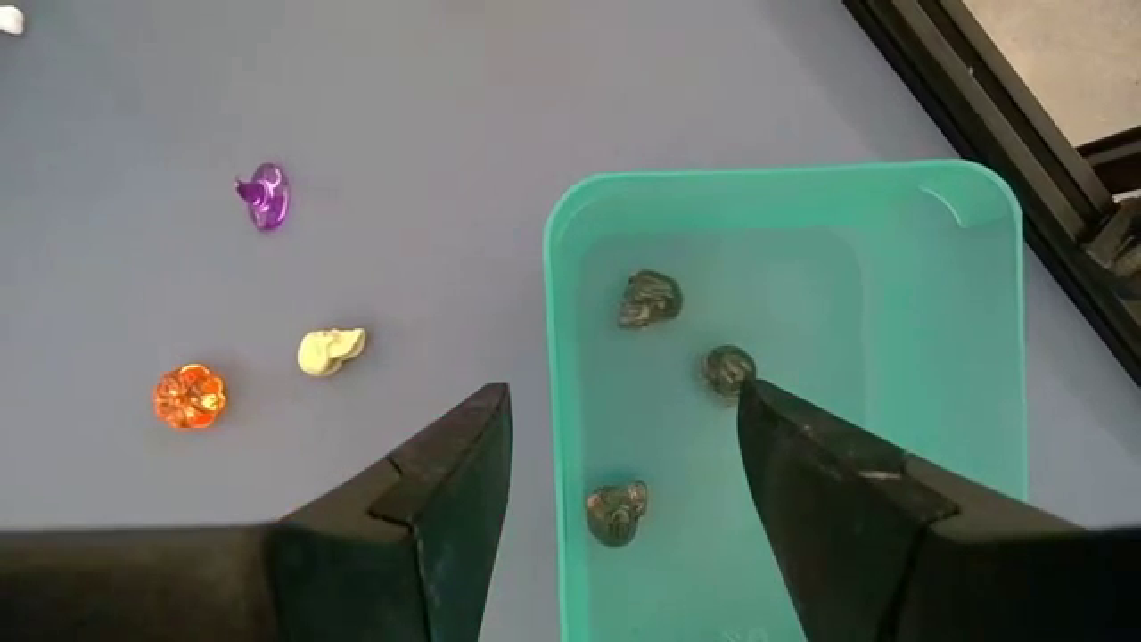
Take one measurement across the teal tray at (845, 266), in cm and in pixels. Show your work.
Physical size ≈ 14.3 cm
Opposite edges: (553, 414), (1023, 394)
Size in pixels = sqrt((1023 - 553)^2 + (414 - 394)^2) = 470 px
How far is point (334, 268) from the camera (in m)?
0.217
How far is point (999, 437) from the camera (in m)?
0.158
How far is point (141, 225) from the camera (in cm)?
21.7
